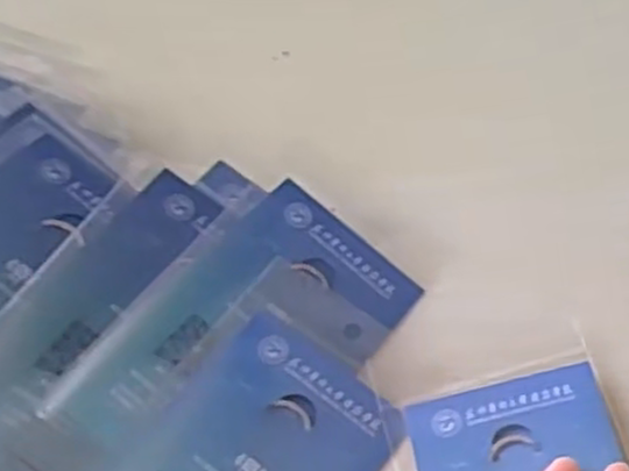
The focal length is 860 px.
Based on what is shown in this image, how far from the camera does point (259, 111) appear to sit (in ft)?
1.484

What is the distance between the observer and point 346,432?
35.2 cm

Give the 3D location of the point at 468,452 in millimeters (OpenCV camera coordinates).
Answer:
(62, 88, 340)

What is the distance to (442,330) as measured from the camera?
37.9 centimetres

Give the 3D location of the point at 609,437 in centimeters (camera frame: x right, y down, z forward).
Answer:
(11.7, 8.1, 32.5)

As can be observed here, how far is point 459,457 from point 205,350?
11.2 centimetres

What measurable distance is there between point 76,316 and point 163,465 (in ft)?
0.228

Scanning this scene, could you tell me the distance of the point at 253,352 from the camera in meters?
0.366

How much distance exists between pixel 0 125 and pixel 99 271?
0.093 m

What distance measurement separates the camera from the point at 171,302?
374mm

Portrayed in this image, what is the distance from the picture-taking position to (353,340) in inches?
14.61

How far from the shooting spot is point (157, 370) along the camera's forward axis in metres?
0.362

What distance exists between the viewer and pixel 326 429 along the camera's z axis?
13.88 inches

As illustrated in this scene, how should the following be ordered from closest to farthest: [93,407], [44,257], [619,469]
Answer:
[619,469]
[93,407]
[44,257]

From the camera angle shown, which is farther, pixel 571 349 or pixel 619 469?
pixel 571 349

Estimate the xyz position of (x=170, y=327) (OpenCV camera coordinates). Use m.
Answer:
(-0.056, 0.038, 0.369)

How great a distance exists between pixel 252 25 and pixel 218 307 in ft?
0.756

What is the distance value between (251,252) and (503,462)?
0.141m

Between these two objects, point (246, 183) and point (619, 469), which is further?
point (246, 183)

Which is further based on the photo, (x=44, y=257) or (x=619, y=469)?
(x=44, y=257)

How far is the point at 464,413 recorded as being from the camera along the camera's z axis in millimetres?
349

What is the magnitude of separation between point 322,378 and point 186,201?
0.099m

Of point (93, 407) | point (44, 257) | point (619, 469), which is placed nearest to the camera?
point (619, 469)
